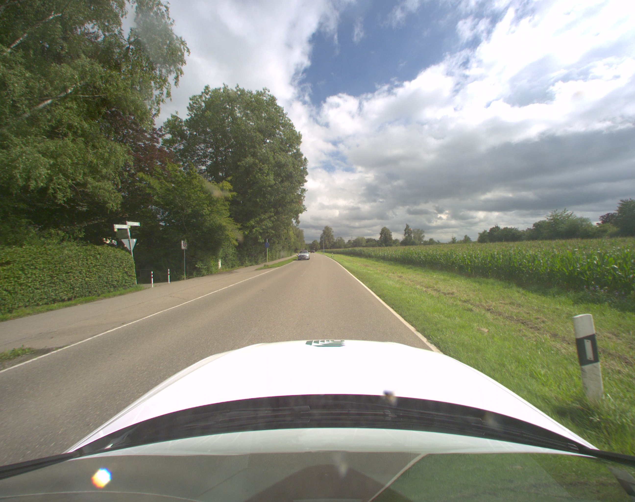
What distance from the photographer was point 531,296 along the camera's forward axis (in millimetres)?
7673

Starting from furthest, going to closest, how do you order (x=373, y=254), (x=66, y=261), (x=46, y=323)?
(x=373, y=254), (x=66, y=261), (x=46, y=323)

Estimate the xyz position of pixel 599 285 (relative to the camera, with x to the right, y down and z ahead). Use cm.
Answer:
(895, 116, 766)

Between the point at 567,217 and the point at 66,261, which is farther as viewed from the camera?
the point at 567,217

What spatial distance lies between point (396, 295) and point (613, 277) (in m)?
7.42

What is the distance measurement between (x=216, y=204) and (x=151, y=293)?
33.3ft

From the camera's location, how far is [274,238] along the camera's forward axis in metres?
39.2

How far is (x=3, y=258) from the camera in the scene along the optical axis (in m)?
7.85

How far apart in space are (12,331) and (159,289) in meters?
6.48

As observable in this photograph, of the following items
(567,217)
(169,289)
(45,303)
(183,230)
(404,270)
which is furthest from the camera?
(567,217)

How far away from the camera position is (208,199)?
1896 centimetres

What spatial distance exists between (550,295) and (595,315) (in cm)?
279

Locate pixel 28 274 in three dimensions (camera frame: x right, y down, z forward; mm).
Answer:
(-10272, 865, 8320)

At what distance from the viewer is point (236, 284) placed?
38.4 ft

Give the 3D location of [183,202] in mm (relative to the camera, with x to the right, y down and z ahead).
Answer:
(-9999, -3359, 17204)

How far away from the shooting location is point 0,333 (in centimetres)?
582

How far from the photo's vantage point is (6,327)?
6.45m

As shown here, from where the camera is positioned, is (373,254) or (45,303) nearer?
(45,303)

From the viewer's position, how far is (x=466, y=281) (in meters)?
11.8

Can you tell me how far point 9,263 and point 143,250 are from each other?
2709cm

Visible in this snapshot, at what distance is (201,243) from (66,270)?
9.63 meters

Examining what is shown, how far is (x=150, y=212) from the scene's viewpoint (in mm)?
17693

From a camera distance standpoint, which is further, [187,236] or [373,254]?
[373,254]
